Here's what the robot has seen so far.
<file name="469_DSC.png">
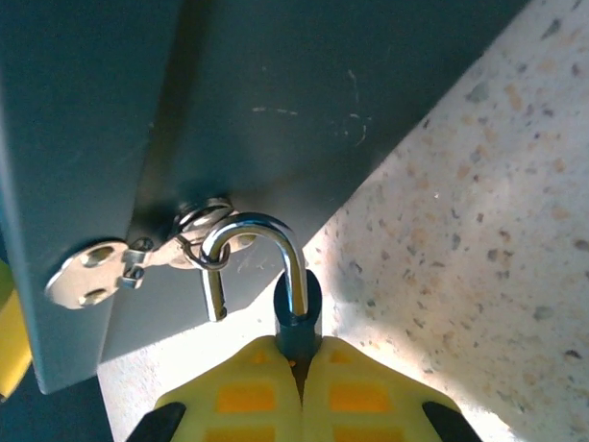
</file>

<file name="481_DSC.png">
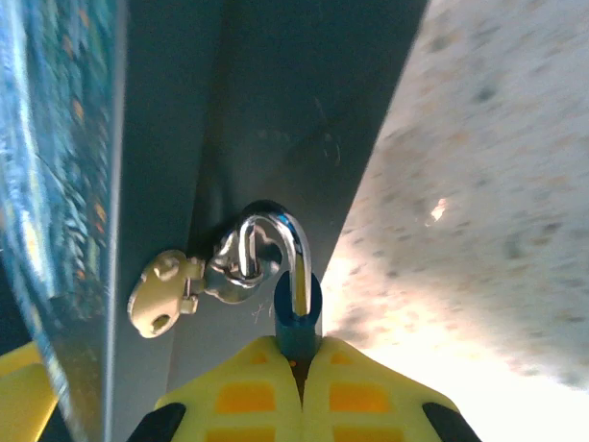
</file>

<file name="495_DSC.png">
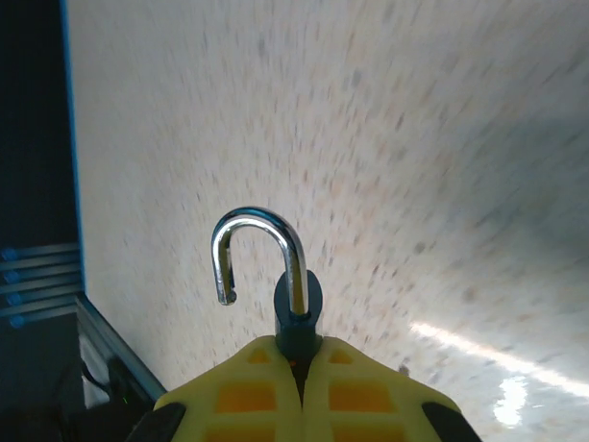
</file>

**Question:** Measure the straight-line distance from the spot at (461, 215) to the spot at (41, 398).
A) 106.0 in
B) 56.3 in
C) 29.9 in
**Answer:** C

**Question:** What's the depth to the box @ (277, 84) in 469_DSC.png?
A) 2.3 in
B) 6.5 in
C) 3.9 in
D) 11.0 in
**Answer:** A

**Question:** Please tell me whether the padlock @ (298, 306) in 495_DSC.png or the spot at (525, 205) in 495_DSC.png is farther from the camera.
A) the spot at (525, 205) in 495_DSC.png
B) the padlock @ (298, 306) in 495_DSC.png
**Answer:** A

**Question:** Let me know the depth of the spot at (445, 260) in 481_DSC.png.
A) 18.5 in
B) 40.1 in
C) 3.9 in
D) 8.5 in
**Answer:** C

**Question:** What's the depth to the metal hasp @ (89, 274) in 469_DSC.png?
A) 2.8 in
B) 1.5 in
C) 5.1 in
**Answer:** A

